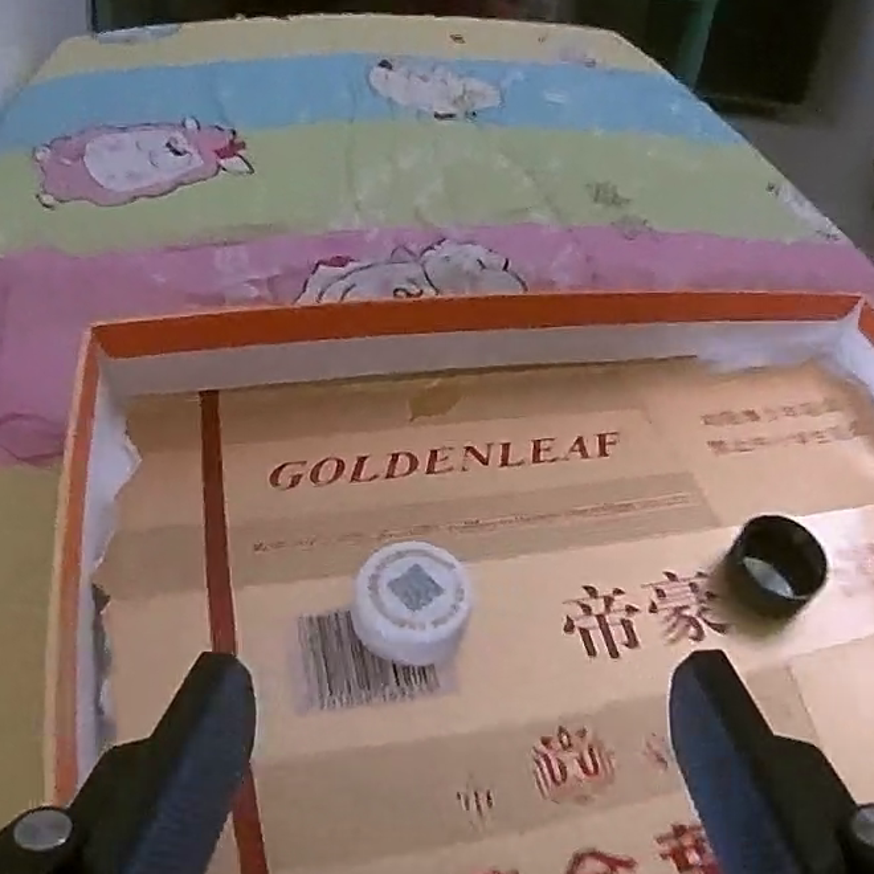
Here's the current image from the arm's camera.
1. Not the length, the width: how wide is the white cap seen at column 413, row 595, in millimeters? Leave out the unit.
28
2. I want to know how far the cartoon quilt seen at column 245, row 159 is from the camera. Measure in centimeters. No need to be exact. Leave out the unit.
39
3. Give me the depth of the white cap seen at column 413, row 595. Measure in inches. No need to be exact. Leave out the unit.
8
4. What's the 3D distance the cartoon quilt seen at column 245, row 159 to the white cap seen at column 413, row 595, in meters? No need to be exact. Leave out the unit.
0.29
